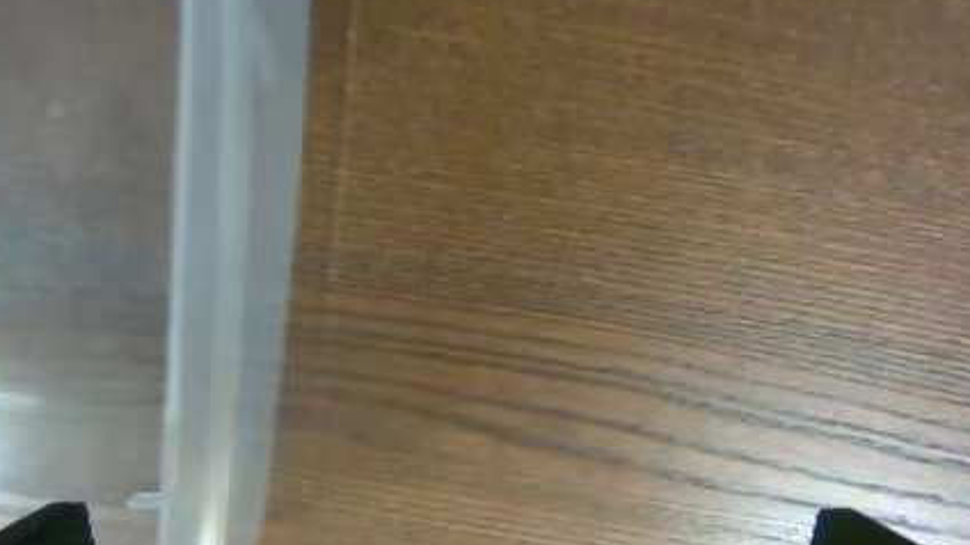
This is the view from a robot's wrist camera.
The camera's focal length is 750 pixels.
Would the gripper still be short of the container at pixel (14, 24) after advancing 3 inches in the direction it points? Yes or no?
yes
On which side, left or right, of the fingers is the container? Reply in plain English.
It's left for the container.
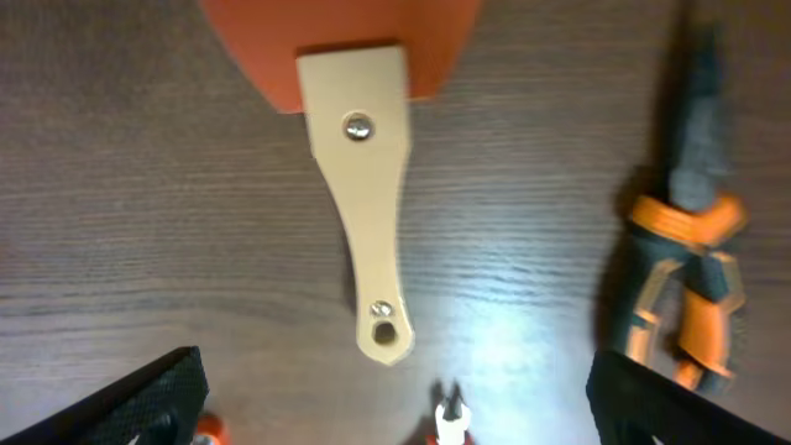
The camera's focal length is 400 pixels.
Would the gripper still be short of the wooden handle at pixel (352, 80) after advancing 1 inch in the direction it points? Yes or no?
yes
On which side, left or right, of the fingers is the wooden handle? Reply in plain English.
It's left for the wooden handle.
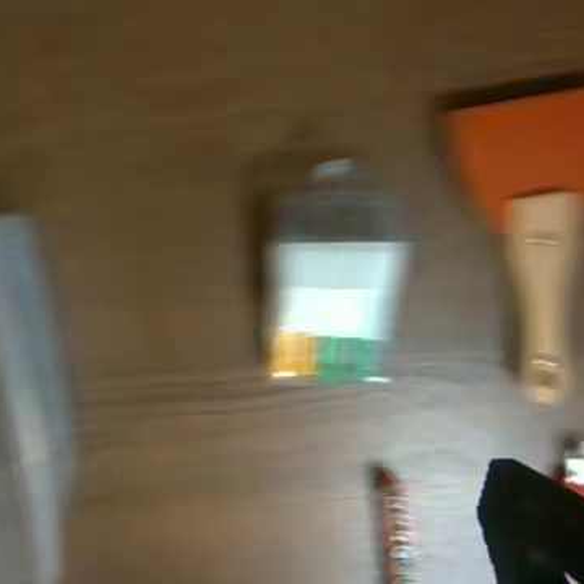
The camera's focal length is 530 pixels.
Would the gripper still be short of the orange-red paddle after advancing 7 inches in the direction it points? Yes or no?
yes
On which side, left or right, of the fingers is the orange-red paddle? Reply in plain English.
It's right for the orange-red paddle.
